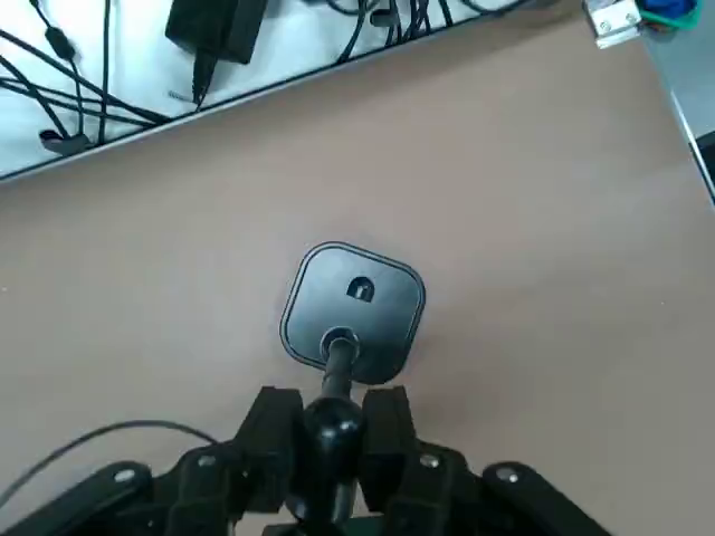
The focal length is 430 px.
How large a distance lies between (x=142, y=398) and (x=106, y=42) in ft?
1.192

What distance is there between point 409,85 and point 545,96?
0.477 ft

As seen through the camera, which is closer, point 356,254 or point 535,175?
point 356,254

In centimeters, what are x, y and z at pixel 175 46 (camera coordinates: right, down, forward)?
(-19.4, -23.8, 44.9)

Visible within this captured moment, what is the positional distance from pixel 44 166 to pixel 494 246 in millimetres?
461

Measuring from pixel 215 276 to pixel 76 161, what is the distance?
18.3 centimetres

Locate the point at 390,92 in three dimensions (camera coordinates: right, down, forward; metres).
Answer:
(0.031, -0.188, 0.448)

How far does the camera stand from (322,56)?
45.8 cm

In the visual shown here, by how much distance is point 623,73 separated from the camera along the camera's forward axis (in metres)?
0.461

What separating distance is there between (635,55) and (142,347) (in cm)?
59.7

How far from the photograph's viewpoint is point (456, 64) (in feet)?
1.488

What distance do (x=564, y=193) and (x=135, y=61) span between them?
46.7cm

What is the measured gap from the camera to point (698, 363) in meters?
0.440

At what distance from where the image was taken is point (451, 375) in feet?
1.405

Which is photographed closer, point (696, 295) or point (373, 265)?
point (373, 265)

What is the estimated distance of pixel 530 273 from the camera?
0.439 meters

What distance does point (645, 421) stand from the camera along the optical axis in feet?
1.422

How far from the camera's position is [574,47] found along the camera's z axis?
1.511ft

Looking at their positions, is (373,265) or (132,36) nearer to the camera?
(373,265)

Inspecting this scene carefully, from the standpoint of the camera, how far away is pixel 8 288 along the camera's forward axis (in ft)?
1.370

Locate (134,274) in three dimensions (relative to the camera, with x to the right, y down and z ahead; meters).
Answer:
(-0.223, 0.002, 0.423)
